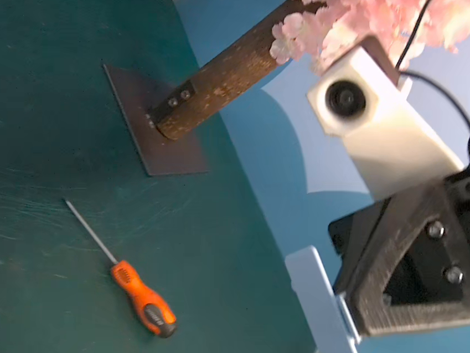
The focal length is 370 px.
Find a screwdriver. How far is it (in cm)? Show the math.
Pixel: (156, 314)
Edges: (72, 203), (171, 335)
Apparent size = sqrt((171 - 72)^2 + (335 - 203)^2) = 165 px
Actual size: about 14.5 cm
Depth = focal length * actual size / apparent size = 370 * 14.5 / 165 = 32.5 cm
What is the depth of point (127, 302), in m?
0.34
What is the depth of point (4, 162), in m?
0.30
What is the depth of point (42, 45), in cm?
37.3
